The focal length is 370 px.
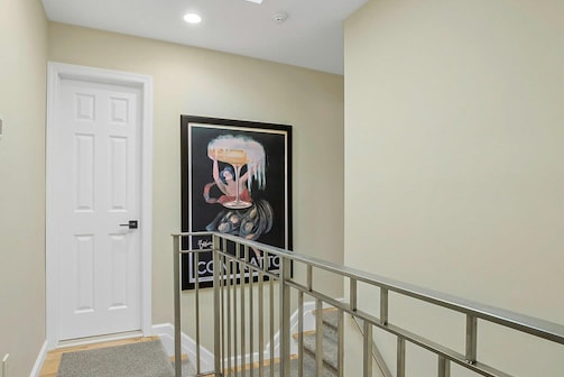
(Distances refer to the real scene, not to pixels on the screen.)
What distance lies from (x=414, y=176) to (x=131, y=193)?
82.7 inches

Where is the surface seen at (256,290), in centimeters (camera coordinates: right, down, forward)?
(-24, 96, 340)

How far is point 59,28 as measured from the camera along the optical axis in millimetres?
2676

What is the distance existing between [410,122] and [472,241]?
29.2 inches

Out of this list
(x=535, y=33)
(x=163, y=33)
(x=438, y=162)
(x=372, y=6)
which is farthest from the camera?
(x=163, y=33)

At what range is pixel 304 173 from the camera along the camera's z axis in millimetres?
3523

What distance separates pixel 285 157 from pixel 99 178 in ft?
5.13

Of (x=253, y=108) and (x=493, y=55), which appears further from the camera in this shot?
(x=253, y=108)

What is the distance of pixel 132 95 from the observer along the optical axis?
2950 mm

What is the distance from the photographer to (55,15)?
101 inches

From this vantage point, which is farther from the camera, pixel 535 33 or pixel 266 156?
pixel 266 156

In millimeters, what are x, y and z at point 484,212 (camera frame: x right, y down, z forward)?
(922, 111, 1675)

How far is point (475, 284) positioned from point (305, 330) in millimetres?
2093

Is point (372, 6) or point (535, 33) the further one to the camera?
point (372, 6)

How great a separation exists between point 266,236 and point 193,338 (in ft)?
3.47

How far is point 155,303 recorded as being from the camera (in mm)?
2866

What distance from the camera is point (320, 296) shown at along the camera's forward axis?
1.18m

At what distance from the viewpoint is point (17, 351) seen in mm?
1736

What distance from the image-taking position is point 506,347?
5.09 feet

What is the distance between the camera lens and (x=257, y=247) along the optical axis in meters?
1.59

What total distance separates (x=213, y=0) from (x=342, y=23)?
0.92m

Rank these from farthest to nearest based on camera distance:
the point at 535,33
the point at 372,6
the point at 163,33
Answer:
the point at 163,33, the point at 372,6, the point at 535,33

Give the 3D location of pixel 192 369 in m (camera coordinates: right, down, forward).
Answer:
(-0.67, 1.36, 2.69)
